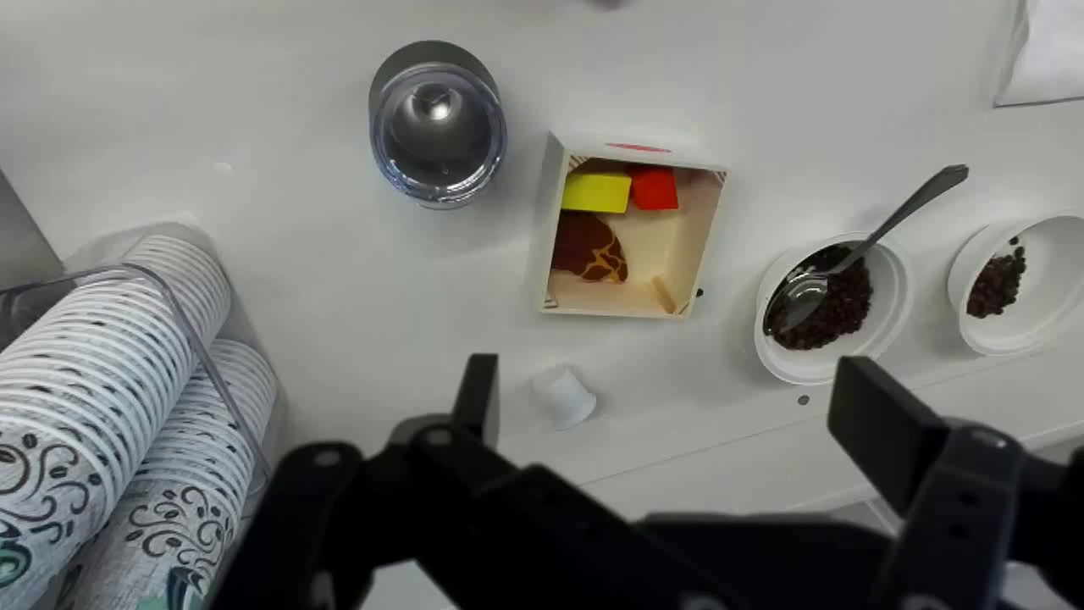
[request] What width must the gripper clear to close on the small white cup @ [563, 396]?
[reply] It's about 5.1 centimetres across.
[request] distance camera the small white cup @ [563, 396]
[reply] The camera is 58.2 centimetres from the small white cup @ [563, 396].
